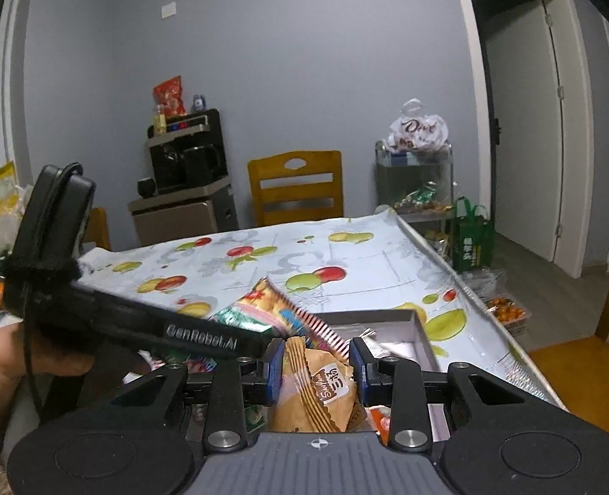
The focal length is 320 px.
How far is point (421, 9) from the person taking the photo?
3.976ft

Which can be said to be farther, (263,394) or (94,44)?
(94,44)

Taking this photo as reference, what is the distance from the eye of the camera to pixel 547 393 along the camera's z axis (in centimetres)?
15.9

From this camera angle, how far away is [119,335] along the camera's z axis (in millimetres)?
122

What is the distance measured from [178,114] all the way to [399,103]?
111.0cm

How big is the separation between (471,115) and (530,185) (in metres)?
1.133

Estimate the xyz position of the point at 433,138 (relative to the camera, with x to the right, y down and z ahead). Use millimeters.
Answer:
(543, -475, 1221)

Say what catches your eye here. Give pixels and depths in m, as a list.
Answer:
- chip bag (266, 314): 0.223 m
- tan pastry packet (312, 386): 0.113 m
- tray (421, 337): 0.255 m

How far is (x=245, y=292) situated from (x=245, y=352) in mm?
314

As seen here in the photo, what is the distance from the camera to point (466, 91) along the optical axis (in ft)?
4.430

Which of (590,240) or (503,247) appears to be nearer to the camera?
(590,240)

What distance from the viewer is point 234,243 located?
688mm

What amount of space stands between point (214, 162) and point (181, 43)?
736 mm

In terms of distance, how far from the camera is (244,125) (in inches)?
58.49

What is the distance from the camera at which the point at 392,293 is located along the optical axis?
0.389m

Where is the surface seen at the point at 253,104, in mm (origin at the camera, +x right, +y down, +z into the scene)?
(-258, -710, 1450)

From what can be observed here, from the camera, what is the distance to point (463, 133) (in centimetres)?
142.6

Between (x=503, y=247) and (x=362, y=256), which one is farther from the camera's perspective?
(x=503, y=247)
